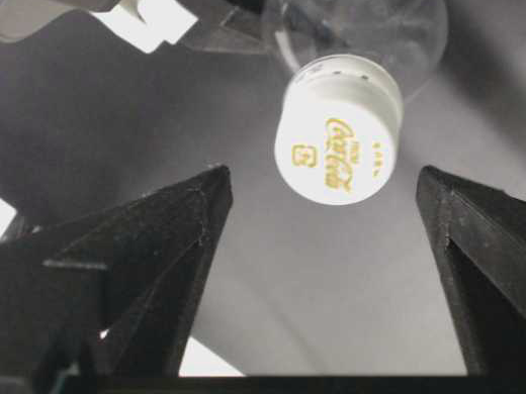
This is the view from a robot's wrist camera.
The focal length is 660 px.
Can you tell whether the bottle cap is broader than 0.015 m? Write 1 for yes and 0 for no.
1

